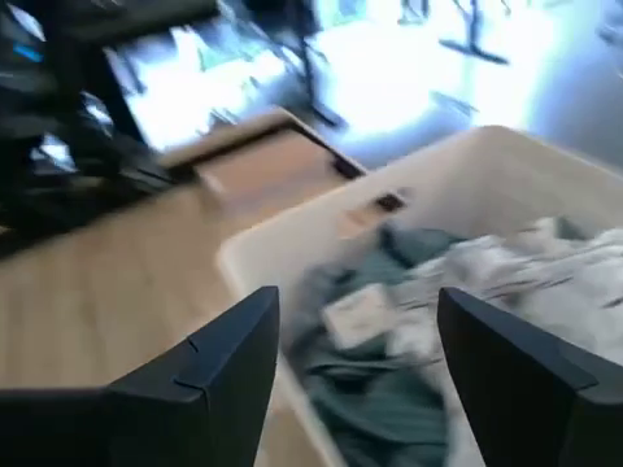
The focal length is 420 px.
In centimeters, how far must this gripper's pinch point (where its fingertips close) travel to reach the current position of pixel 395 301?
21.2

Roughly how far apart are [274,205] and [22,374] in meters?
0.414

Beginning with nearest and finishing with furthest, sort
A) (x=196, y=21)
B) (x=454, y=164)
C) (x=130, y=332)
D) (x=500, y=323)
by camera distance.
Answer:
(x=500, y=323) < (x=454, y=164) < (x=130, y=332) < (x=196, y=21)

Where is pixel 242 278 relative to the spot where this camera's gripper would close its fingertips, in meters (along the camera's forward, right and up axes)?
(0.231, -0.069, -0.017)

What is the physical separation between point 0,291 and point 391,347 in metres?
0.647

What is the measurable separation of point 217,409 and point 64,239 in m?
0.785

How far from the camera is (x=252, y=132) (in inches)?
34.53

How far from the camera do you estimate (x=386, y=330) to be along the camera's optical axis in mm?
302

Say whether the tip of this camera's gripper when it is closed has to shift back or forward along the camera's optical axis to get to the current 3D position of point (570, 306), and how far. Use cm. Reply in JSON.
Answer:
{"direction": "forward", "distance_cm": 16.6}

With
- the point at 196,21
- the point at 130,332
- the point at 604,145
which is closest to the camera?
the point at 130,332

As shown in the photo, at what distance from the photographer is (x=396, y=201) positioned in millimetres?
398

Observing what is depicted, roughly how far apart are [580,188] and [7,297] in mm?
761

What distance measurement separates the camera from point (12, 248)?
2.405ft

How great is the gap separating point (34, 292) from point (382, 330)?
0.580 m

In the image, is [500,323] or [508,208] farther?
[508,208]

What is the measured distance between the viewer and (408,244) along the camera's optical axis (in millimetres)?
366

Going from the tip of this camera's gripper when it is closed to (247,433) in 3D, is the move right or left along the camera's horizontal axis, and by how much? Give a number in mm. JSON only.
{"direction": "left", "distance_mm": 26}

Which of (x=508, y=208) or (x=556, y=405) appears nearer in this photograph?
(x=556, y=405)

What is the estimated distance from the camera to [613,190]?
32.0cm

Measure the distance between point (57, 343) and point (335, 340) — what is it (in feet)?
1.438

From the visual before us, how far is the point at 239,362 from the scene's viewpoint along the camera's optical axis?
0.070m

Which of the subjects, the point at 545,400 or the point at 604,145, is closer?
the point at 545,400

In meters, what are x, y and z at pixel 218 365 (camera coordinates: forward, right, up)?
(0.065, -0.014, -0.020)

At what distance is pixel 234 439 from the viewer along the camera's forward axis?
0.070 m

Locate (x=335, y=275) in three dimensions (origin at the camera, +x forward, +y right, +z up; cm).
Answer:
(39.7, 2.3, -4.0)

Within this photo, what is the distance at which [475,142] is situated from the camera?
1.310ft

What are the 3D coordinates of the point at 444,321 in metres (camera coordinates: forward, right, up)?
(0.103, 0.033, -0.022)
